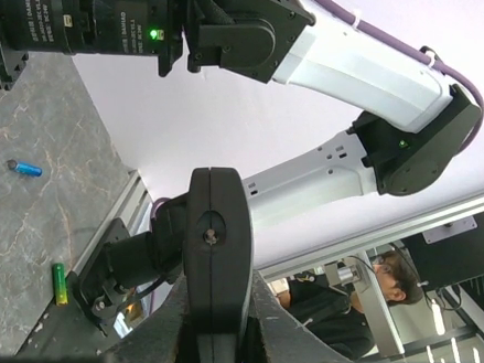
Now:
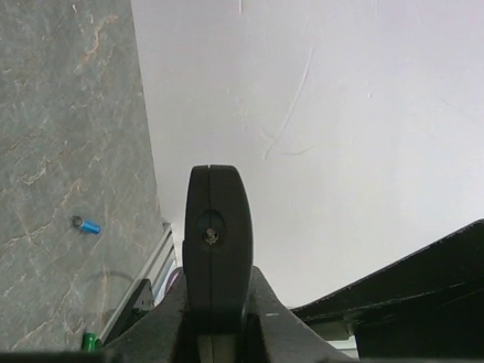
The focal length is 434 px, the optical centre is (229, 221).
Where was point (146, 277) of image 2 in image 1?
[117, 217]
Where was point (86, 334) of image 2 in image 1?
[54, 265]
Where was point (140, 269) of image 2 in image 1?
[108, 211]
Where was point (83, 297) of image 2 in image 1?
[41, 233]
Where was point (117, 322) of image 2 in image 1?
[91, 256]
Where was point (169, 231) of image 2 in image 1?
[137, 176]
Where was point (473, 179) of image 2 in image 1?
[413, 38]
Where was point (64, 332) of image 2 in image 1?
[26, 263]
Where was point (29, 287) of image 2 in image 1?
out of view
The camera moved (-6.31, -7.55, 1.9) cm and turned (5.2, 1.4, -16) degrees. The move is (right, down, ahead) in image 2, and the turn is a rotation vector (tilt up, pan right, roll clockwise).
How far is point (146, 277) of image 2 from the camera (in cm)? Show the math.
In image 1: (117, 217)
Lens distortion: small
Corrected for the turn = (117, 217) rotated by (-5.2, -1.4, 16) degrees = (106, 224)
Disparity in y = 224 − 277 = -53 px
Pixels from centre = 224 − 221 = 3 px
Depth = (focal length × move down − pixels from centre × move ahead) ÷ disparity = (434 × (-7.55) − 3 × 1.9) ÷ (-53) = (-3276.7 − 5.7) ÷ (-53) = -3282.4 ÷ (-53) = 61.9 cm
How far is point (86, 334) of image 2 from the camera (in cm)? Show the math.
In image 1: (54, 265)
Lens distortion: small
Corrected for the turn = (54, 265) rotated by (-5.2, -1.4, 16) degrees = (29, 253)
Disparity in y = 253 − 334 = -81 px
Pixels from centre = 253 − 221 = 32 px
Depth = (focal length × move down − pixels from centre × move ahead) ÷ disparity = (434 × (-7.55) − 32 × 1.9) ÷ (-81) = (-3276.7 − 60.8) ÷ (-81) = -3337.5 ÷ (-81) = 41.2 cm
